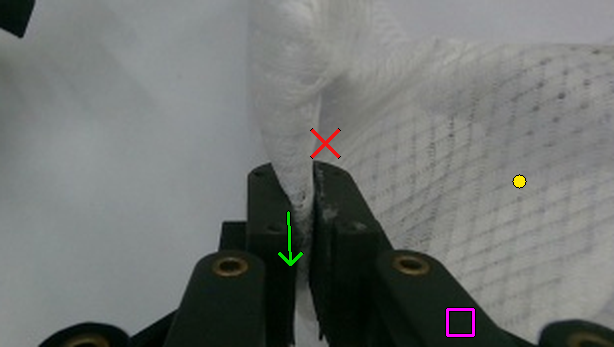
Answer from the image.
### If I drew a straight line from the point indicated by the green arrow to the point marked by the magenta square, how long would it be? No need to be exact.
3 centimetres

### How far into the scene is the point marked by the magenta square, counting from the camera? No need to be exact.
6 centimetres

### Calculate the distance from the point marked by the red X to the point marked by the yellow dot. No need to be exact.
8 centimetres

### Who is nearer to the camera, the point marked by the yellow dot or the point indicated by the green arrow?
The point indicated by the green arrow

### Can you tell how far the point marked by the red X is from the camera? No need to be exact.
19 centimetres

